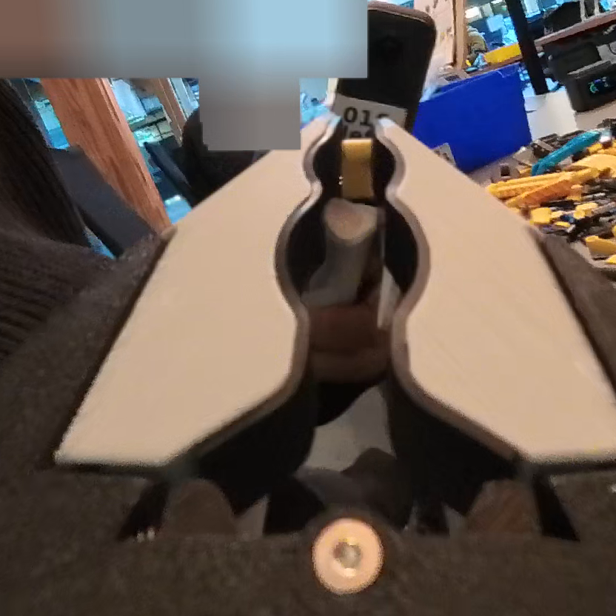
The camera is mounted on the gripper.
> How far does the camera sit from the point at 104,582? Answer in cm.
Around 5.8cm.
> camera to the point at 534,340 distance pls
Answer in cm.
7.8cm.
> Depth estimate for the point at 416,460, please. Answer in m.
It's 0.082m away.
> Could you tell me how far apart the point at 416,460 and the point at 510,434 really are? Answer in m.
roughly 0.016m
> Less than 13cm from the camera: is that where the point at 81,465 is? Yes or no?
Yes
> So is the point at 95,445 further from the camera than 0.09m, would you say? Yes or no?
No
